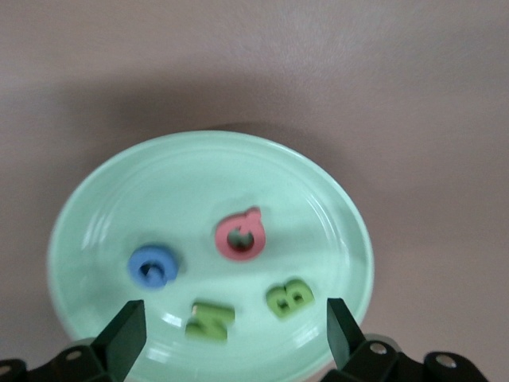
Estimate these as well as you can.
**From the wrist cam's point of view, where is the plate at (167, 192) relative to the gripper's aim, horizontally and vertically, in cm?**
left: 4.4 cm; up: 5.6 cm

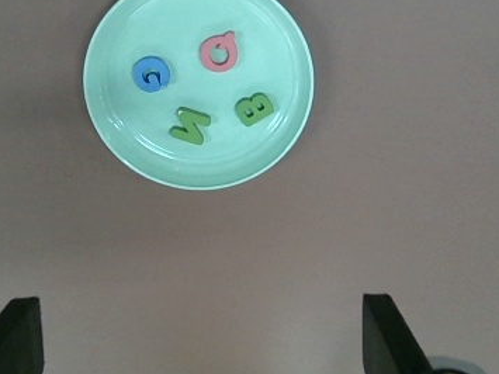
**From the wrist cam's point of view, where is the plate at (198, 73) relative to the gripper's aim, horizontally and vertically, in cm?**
left: 2.1 cm; up: 5.2 cm

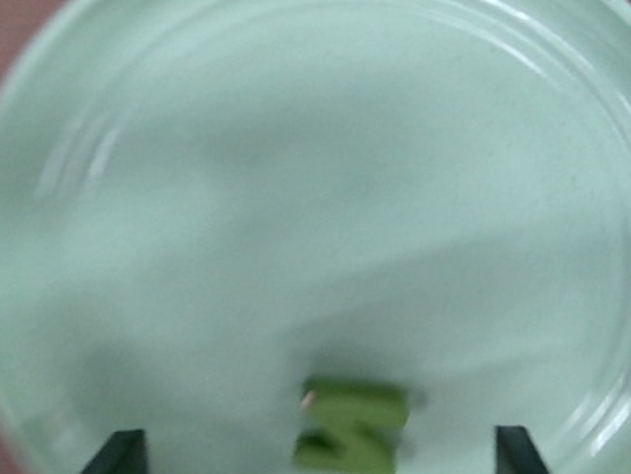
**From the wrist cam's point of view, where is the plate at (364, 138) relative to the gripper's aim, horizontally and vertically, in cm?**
right: 1.1 cm; up: 7.9 cm

